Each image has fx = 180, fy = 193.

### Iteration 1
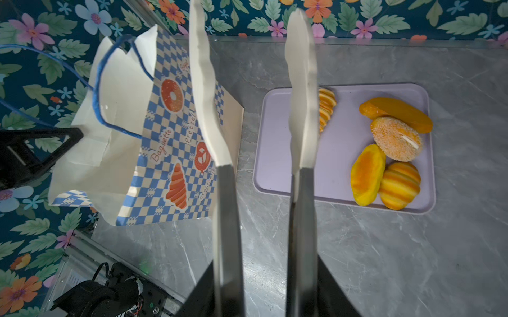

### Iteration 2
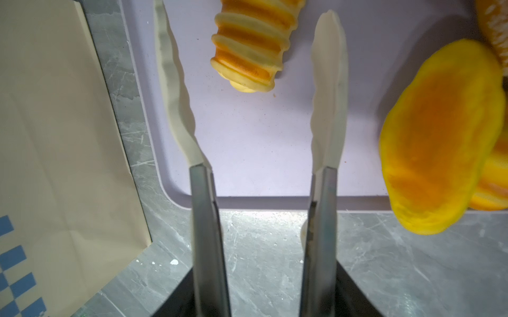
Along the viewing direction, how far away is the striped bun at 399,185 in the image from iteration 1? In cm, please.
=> It's about 33.3 centimeters away.
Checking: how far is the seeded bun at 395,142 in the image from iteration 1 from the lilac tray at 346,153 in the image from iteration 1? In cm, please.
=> Close to 10.2 centimeters.
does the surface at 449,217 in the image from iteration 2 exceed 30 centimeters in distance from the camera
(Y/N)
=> N
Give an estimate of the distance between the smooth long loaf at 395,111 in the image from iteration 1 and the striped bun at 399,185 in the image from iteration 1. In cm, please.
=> 13.9 centimeters
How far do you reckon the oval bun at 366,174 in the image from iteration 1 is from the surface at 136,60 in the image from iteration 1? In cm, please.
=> Just about 46.9 centimeters.
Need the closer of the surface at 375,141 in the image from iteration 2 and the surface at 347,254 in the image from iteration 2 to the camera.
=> The nearer one is the surface at 375,141 in the image from iteration 2.
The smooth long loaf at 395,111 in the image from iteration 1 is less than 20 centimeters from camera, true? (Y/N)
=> N
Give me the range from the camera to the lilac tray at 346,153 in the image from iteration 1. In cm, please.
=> Estimated at 41.6 centimeters.
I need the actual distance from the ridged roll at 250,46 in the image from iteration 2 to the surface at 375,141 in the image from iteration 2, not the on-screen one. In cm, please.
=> Roughly 13.3 centimeters in a straight line.
